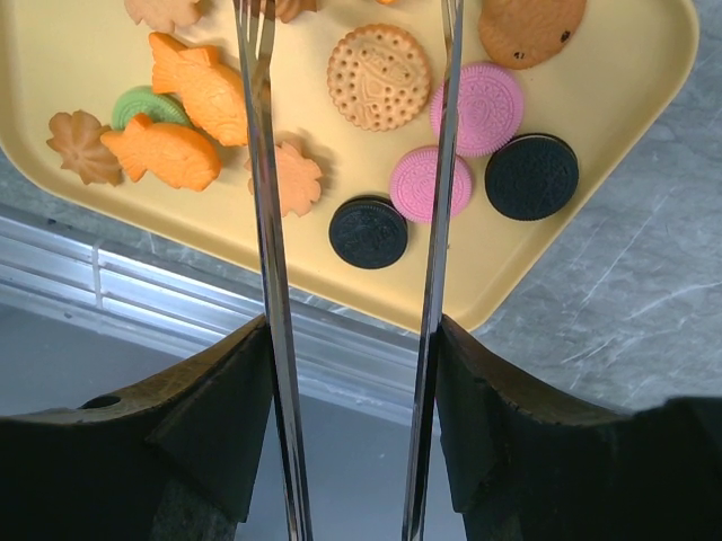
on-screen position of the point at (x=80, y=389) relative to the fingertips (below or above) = below
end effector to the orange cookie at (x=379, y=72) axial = 12cm
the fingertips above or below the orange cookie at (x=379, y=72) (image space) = below
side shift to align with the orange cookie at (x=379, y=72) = right: 1cm
